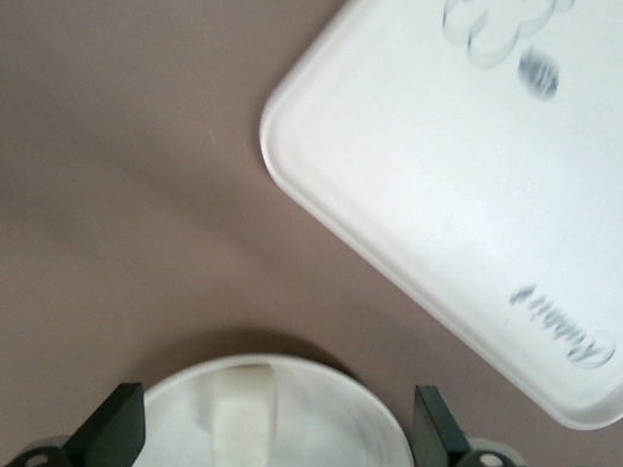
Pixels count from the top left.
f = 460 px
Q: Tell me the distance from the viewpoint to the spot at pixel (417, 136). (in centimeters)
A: around 25.5 centimeters
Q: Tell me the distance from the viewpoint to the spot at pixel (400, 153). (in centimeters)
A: around 25.7 centimeters
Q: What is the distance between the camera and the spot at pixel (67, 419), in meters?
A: around 0.288 meters
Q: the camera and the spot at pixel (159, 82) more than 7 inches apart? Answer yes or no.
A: yes
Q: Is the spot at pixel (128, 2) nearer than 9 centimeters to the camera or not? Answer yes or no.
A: no
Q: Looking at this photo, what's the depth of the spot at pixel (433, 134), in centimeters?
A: around 25.5 centimeters
